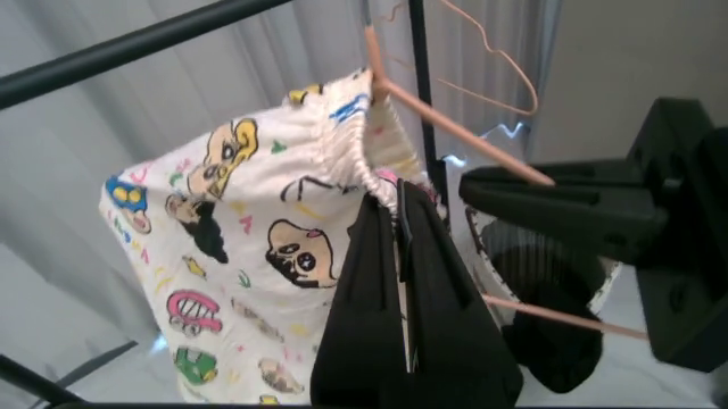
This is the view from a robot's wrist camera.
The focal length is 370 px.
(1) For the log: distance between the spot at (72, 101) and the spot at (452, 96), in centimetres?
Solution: My estimate is 139.6 centimetres.
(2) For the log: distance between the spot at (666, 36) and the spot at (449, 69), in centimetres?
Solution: My estimate is 73.3 centimetres.
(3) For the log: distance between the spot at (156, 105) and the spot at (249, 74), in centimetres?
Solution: My estimate is 29.3 centimetres.
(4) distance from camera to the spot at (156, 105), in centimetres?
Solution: Depth: 108.2 centimetres.
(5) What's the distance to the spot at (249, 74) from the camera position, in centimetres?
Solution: Around 118.1 centimetres.
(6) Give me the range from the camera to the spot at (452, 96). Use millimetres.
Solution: 1685 millimetres, roughly.
